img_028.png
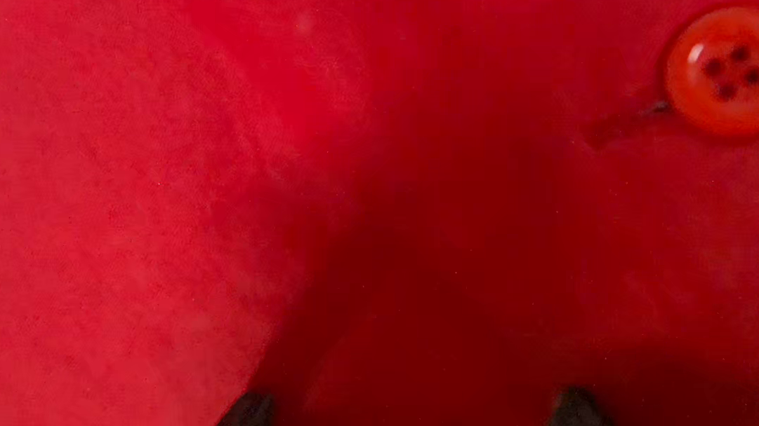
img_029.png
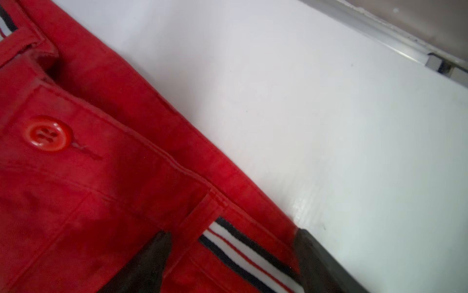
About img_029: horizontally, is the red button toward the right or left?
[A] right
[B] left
[B] left
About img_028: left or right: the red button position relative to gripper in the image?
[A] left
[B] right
[B] right
